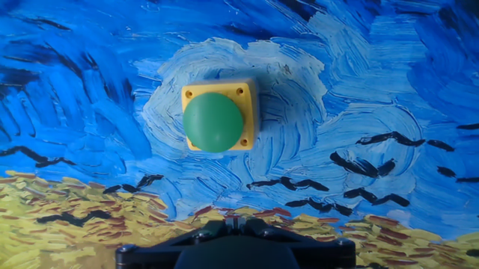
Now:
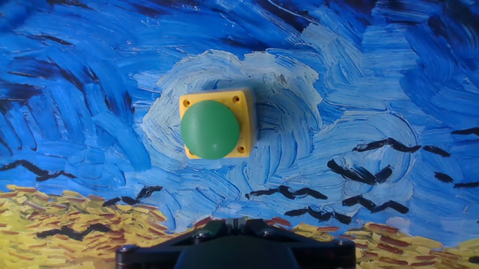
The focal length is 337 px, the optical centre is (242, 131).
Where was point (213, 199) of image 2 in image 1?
[214, 189]
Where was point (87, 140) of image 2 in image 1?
[87, 127]
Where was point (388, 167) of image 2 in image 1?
[391, 160]
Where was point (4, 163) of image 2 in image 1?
[3, 148]
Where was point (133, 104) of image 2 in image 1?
[133, 92]
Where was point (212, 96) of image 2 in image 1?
[215, 88]
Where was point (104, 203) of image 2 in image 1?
[104, 190]
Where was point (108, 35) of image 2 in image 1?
[107, 20]
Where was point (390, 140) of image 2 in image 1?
[394, 133]
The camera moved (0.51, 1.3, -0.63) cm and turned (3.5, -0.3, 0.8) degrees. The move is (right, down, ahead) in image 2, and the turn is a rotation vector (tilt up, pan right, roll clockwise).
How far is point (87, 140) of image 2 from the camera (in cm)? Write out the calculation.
Match in image 1: (87, 127)
Lens distortion: small
Without the rotation = (87, 127) rotated by (-3.5, 0.3, -0.8) degrees = (89, 150)
Shift in y = 150 − 140 = 10 px
Pixels from centre = 150 − 131 = 19 px
Depth = (focal length × move down − pixels from centre × move ahead) ÷ shift = (337 × 1.3 − 19 × (-0.63)) ÷ 10 = (438.1 − (-11.97)) ÷ 10 = 450.07 ÷ 10 = 45.0 cm
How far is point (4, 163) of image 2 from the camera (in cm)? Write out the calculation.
Match in image 1: (3, 148)
Lens distortion: small
Without the rotation = (3, 148) rotated by (-3.5, 0.3, -0.8) degrees = (5, 172)
Shift in y = 172 − 163 = 9 px, too small to triangulate
Depth by eye ≈ 47.5 cm
